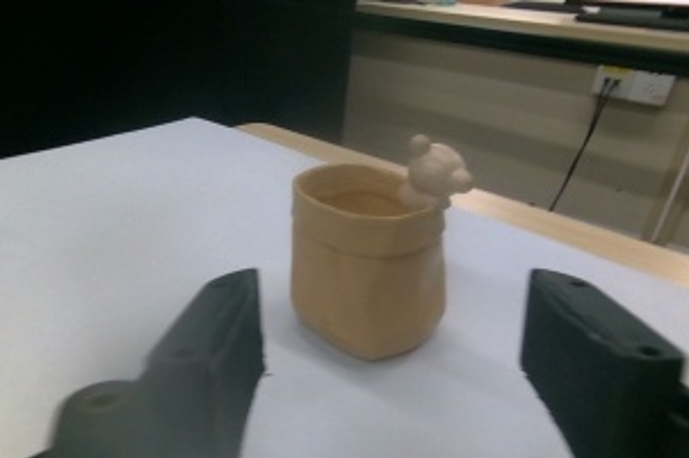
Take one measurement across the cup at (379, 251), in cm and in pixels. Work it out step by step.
Actual span ≈ 10.2 cm
Opposite edges: (377, 359), (382, 170)
Apparent span = √((382 - 377)² + (359 - 170)²) = 189 px
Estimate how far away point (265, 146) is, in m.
0.526
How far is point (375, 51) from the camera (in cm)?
164.2
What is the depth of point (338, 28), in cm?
134.9
